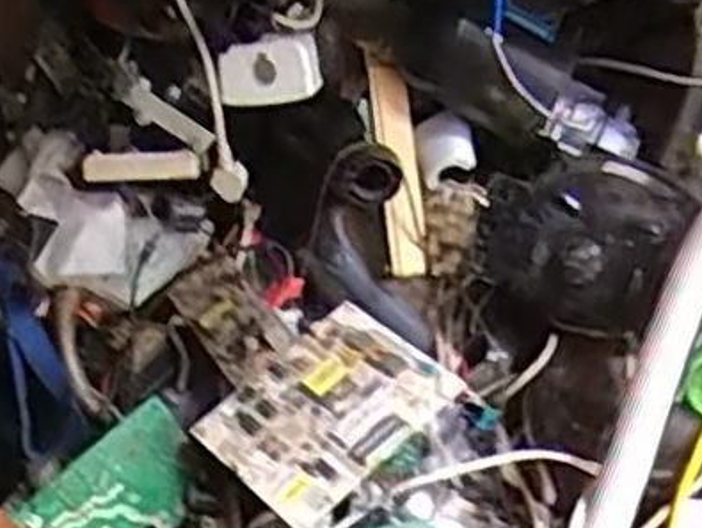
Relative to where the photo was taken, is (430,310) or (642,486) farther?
(430,310)

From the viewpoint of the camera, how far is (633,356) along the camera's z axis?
995mm

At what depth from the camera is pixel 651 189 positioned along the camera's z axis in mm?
1019

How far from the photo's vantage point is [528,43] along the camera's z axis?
1032 millimetres

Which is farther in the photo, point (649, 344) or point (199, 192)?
point (199, 192)

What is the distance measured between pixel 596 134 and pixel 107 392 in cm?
52.8

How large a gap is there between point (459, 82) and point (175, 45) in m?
0.271

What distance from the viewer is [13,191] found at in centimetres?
101.4

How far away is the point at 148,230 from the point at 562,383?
419 mm

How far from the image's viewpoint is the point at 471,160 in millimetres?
1083

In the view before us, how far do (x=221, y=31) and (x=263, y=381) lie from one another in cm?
31.5

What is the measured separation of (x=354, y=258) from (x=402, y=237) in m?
0.067

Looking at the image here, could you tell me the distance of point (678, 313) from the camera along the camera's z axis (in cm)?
96.3

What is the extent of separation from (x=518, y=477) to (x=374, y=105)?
0.383 metres

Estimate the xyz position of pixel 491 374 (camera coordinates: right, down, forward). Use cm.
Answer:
(13.6, 10.7, 110.7)

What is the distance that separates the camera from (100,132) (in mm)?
1079

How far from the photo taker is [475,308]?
3.606 ft

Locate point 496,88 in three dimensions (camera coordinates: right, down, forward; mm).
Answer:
(134, -163, 1035)

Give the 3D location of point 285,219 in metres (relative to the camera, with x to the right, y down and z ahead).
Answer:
(-0.067, -0.045, 1.133)

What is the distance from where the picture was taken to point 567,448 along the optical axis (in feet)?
3.379

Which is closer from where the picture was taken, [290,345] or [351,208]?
[290,345]
